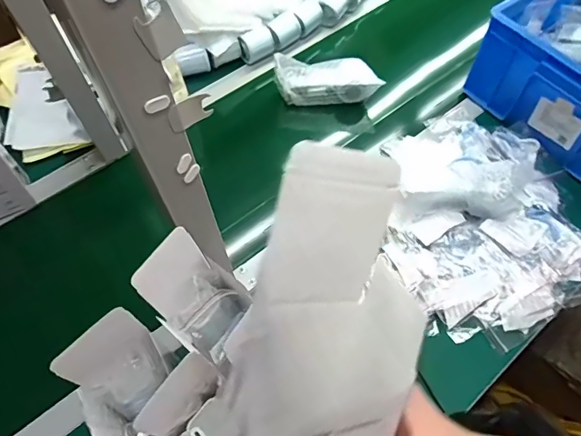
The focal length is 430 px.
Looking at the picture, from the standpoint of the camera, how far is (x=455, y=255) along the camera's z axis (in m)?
0.614

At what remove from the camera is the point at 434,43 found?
168.8 cm

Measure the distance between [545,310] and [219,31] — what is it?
697 mm

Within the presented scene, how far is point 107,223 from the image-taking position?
965 mm

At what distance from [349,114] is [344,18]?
246mm

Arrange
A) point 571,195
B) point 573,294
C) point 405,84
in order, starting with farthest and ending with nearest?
point 405,84, point 571,195, point 573,294

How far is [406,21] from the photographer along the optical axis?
1.656 meters

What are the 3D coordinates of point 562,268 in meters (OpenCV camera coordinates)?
(0.390, 0.072, 0.609)

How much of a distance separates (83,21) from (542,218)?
64.5 cm

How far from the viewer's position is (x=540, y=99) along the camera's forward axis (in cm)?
67.7

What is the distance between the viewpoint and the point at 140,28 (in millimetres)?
237

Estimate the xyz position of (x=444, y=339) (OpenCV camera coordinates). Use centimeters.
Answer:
(20.5, 16.2, 56.8)

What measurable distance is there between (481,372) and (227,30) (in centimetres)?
69.7

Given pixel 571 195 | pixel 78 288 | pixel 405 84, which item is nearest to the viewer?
pixel 571 195

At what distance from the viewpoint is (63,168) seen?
2.365 ft

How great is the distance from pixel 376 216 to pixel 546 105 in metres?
0.598

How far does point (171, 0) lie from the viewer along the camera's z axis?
2.643 ft

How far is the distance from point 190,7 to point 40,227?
1.702 feet

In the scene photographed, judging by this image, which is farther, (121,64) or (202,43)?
(202,43)

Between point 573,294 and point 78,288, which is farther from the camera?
point 78,288

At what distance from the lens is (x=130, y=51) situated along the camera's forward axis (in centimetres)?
24.3

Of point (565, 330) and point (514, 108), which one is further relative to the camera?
point (565, 330)

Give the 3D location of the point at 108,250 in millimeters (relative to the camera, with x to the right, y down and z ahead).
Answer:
(-417, 74, 975)
